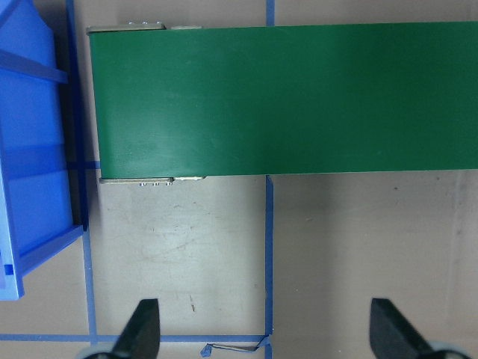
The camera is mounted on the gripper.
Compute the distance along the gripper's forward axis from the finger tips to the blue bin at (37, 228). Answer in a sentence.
The along-axis distance from the fingertips to the blue bin at (37, 228) works out to 20.4 cm.
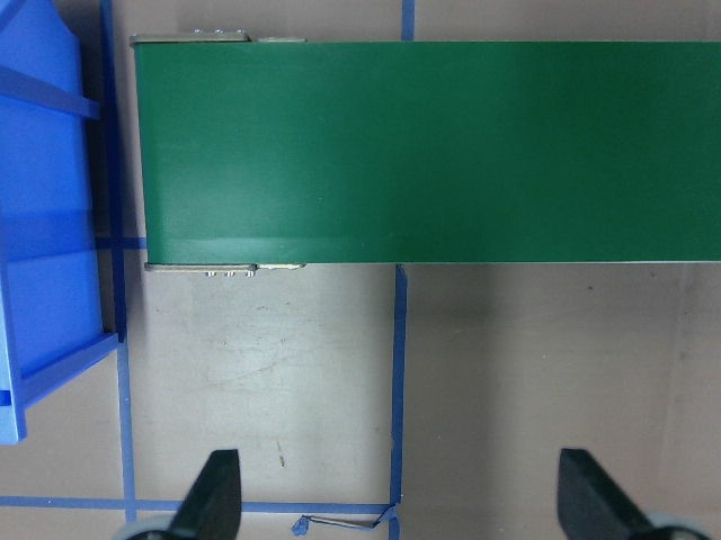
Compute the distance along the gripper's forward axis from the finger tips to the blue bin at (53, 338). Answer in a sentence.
The along-axis distance from the fingertips to the blue bin at (53, 338) works out to 20.8 cm.
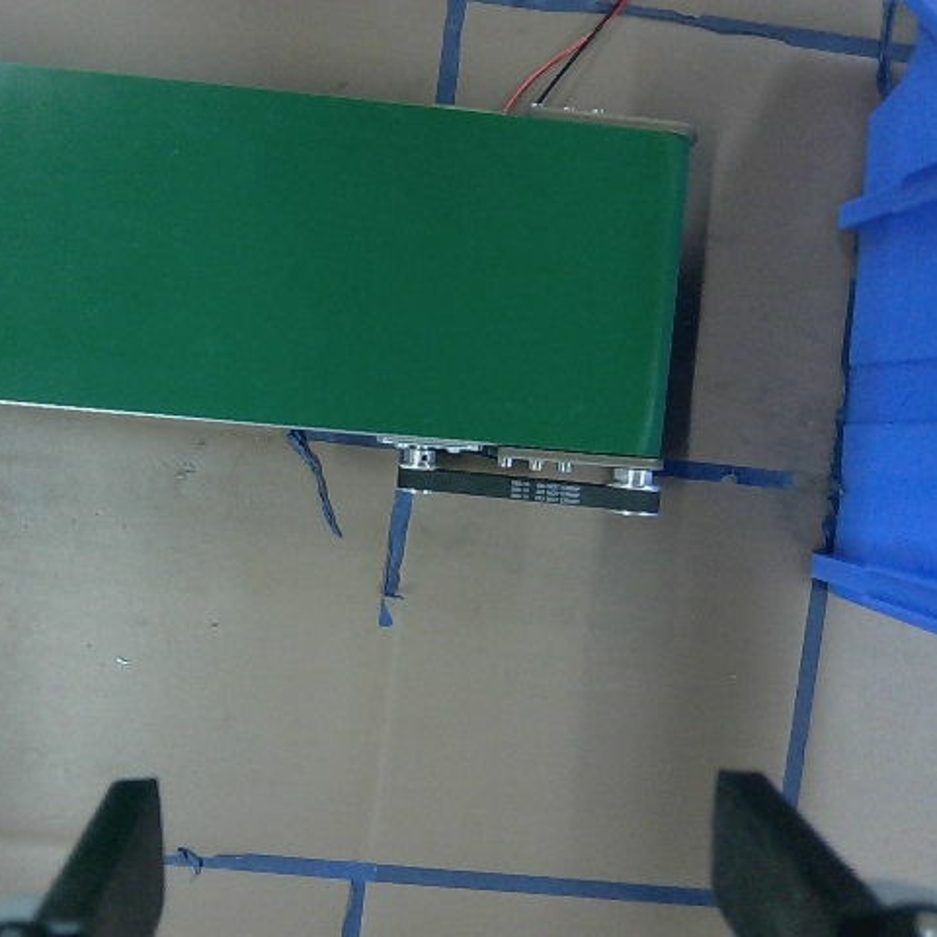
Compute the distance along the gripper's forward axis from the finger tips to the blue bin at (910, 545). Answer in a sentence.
The along-axis distance from the fingertips to the blue bin at (910, 545) works out to 27.1 cm.
